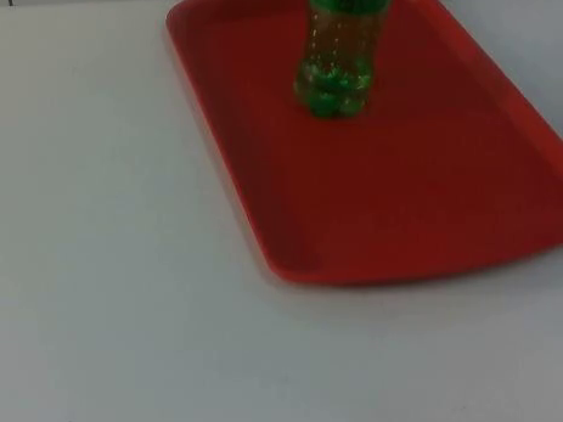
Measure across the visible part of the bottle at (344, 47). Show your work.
Real span ≈ 5.0 cm
Endpoints: (307, 42), (374, 51)
Span in pixels = √((374 − 307)² + (51 − 42)²) = 68 px
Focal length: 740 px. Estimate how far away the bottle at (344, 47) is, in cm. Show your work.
Depth = focal length × real span / span in pixels = 740 × 5.0 / 68 = 54.4 cm
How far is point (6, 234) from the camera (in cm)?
53.6
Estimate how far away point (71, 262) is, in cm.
51.9
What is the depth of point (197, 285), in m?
0.51
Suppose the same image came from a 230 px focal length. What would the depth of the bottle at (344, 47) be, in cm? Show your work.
Depth = focal length × real span / span in pixels = 230 × 5.0 / 68 = 16.9 cm
